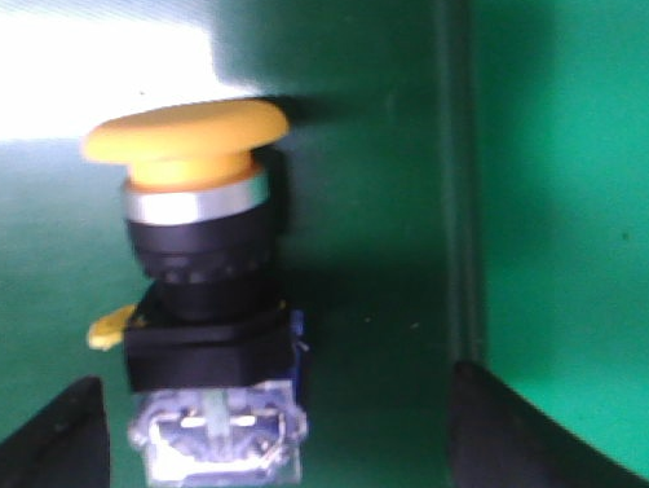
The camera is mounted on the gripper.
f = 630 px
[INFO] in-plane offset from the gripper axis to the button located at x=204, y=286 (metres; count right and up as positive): [-0.02, 0.02]
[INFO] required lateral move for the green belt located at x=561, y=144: right
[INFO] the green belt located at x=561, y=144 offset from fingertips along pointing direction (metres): 0.10
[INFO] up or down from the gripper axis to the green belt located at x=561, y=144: up
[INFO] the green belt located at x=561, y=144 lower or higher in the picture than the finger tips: higher
